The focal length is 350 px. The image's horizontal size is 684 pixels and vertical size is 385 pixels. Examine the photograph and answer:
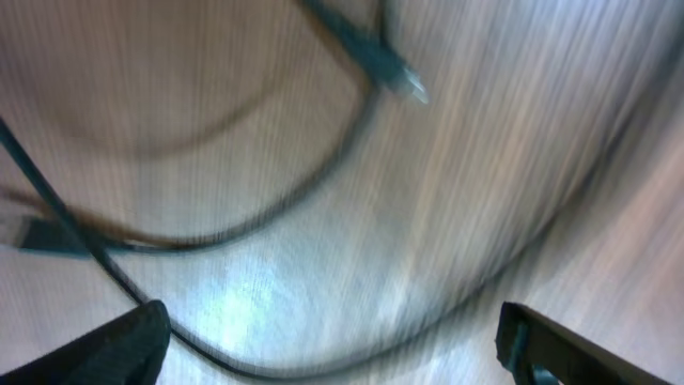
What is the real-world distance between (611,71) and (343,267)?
0.466 ft

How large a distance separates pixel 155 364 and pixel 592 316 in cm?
22.1

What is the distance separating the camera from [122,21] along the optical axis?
12.0 cm

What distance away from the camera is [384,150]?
14.6 centimetres

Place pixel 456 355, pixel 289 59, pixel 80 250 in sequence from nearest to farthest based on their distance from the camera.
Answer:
pixel 289 59 < pixel 80 250 < pixel 456 355

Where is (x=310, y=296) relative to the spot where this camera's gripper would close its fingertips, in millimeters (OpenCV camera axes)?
(-14, 18, 79)

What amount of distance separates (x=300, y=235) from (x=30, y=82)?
0.117 meters

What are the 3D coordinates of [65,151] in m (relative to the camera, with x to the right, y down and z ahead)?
(-0.108, -0.016, 0.135)

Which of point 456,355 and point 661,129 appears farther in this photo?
point 456,355

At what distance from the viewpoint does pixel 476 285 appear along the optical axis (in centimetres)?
17.9

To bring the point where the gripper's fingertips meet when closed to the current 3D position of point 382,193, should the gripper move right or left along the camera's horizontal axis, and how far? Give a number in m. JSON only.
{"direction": "right", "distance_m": 0.019}

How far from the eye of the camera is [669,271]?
0.186m

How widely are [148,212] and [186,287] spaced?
0.041 meters

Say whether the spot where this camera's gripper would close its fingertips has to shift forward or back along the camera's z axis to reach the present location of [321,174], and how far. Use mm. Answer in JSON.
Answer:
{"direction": "forward", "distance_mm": 53}

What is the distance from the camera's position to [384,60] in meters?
0.132

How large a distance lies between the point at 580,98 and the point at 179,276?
19.4 centimetres

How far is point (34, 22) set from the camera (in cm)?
11.8

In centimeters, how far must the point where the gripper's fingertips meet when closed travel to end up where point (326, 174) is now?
6.8

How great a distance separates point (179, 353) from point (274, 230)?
9.0 centimetres

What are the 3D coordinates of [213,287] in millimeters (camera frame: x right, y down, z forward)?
(-60, 46, 166)

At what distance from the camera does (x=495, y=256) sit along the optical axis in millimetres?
173

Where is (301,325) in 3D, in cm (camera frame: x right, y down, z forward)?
(-1.9, 7.0, 18.0)

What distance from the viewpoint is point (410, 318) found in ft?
0.605

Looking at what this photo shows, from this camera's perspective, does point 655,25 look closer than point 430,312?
Yes

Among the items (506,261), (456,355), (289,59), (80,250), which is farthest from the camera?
(456,355)

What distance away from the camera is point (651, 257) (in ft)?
0.595

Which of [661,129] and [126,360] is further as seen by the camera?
[661,129]
